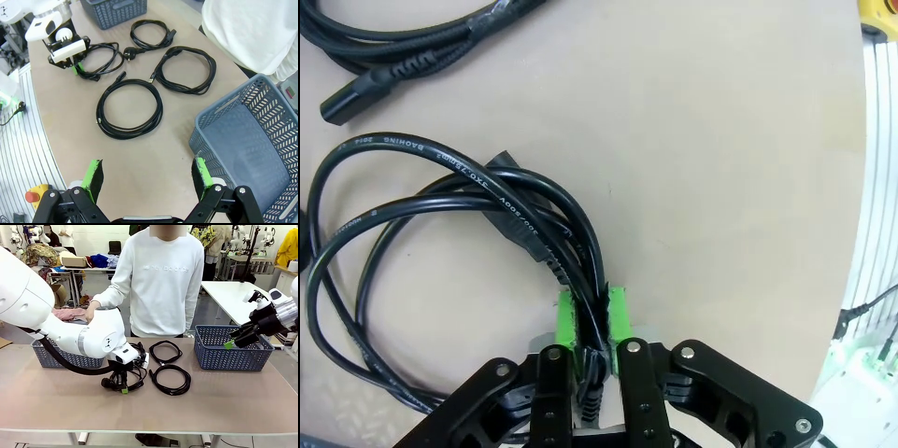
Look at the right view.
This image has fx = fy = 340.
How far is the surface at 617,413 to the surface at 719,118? Roughly 169 millimetres
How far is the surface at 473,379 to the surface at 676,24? Roughly 164 millimetres
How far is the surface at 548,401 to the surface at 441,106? Roughly 122 millimetres
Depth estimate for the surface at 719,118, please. Roughly 144 millimetres
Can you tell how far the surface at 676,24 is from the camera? Roughly 131 millimetres
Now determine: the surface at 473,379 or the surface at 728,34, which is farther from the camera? The surface at 728,34
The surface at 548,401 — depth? Roughly 85 millimetres
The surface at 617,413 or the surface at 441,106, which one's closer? The surface at 441,106
